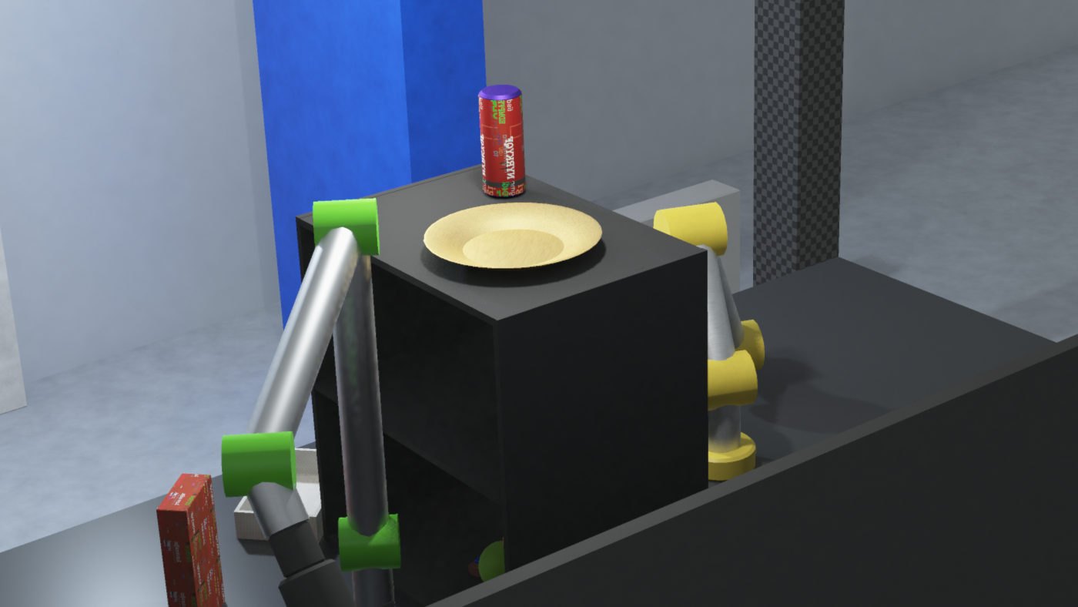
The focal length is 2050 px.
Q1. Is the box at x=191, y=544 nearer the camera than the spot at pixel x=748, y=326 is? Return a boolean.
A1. True

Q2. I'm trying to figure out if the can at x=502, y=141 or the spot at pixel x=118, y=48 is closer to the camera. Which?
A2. The can at x=502, y=141.

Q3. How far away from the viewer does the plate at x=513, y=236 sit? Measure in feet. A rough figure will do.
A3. 8 feet.

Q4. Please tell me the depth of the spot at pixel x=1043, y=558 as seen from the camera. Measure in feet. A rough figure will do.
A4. 7 feet.

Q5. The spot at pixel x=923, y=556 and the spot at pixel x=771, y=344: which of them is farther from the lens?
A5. The spot at pixel x=771, y=344.

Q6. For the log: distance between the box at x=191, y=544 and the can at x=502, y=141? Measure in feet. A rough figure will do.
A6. 2 feet.

